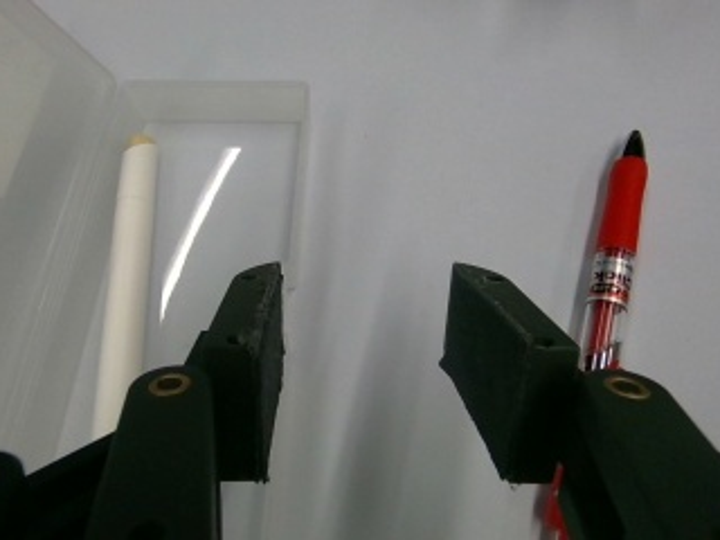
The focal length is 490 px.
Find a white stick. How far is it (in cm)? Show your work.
Location: (127, 295)
Opposite edges: (109, 285), (147, 289)
Apparent size = √((147 − 109)² + (289 − 285)²) = 38 px
Physical size ≈ 1.2 cm
Distance from the camera = focal length × physical size / apparent size = 490 × 1.2 / 38 = 15.5 cm
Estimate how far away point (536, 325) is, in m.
0.08
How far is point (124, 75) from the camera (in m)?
0.21
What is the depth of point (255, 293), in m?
0.09
